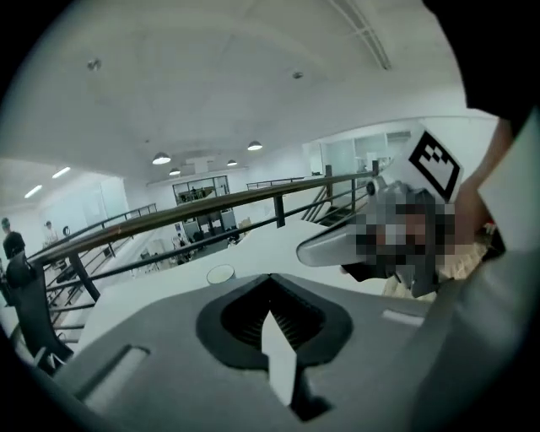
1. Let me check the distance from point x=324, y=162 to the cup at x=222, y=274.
608 centimeters
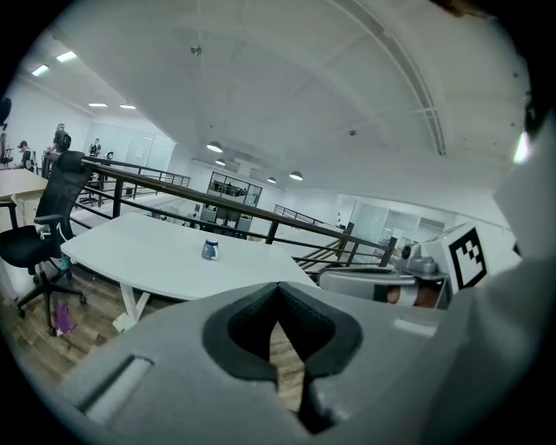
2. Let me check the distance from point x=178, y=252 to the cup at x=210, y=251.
16 centimeters
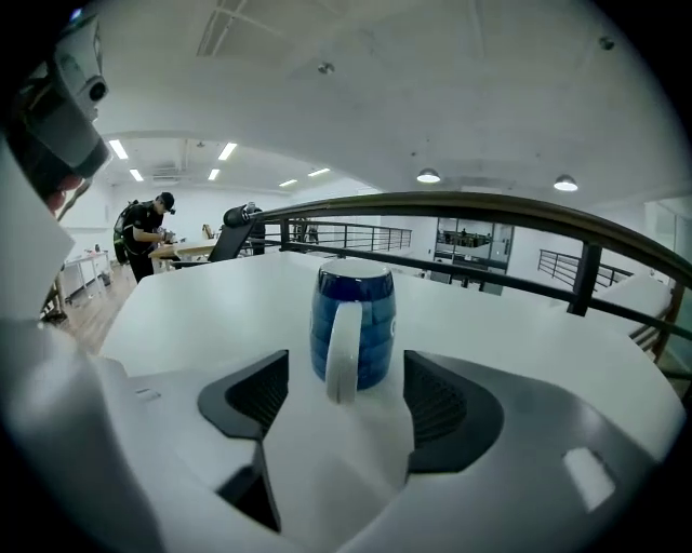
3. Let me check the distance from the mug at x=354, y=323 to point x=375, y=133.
440 centimeters
